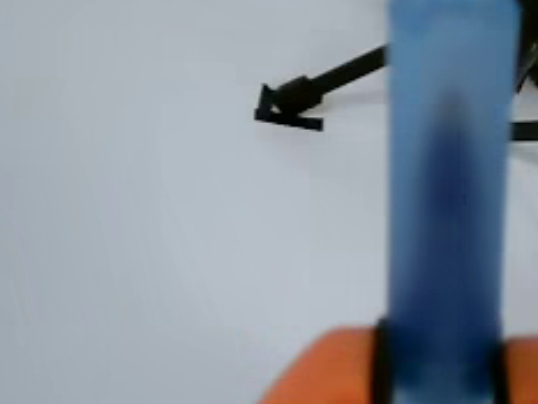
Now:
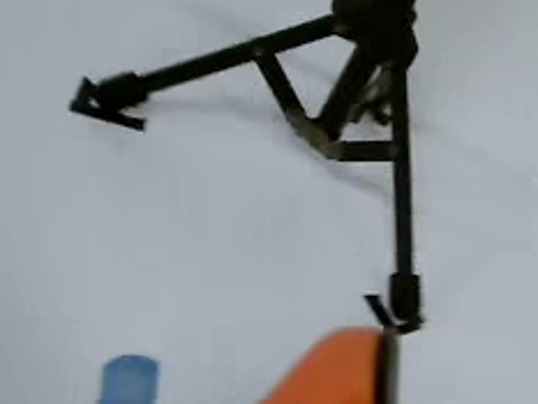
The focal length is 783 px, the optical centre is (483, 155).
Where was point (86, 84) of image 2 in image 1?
[266, 91]
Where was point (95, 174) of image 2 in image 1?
[289, 180]
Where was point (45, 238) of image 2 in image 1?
[255, 248]
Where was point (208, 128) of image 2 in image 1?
[382, 121]
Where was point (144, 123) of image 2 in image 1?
[322, 123]
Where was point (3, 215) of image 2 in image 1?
[218, 230]
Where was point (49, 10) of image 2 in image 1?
[229, 25]
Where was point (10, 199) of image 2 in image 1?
[221, 214]
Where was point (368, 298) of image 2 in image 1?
out of view
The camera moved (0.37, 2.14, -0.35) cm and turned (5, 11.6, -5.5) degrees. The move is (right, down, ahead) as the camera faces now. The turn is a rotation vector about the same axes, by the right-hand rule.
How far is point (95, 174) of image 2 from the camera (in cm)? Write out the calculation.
In image 1: (289, 180)
Lens distortion: small
Corrected for the turn = (289, 180) rotated by (-5, -11.6, 5.5) degrees = (103, 225)
Parallax in y = 225 − 174 = 51 px
Pixels from centre = 225 − 155 = 70 px
Depth = (focal length × move down − pixels from centre × move ahead) ÷ parallax = (783 × 2.14 − 70 × (-0.35)) ÷ 51 = (1675.62 − (-24.5)) ÷ 51 = 1700.12 ÷ 51 = 33.3 cm
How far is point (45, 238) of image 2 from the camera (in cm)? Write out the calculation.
In image 1: (255, 248)
Lens distortion: small
Corrected for the turn = (255, 248) rotated by (-5, -11.6, 5.5) degrees = (52, 297)
Parallax in y = 297 − 238 = 59 px
Pixels from centre = 297 − 155 = 142 px
Depth = (focal length × move down − pixels from centre × move ahead) ÷ parallax = (783 × 2.14 − 142 × (-0.35)) ÷ 59 = (1675.62 − (-49.7)) ÷ 59 = 1725.32 ÷ 59 = 29.2 cm
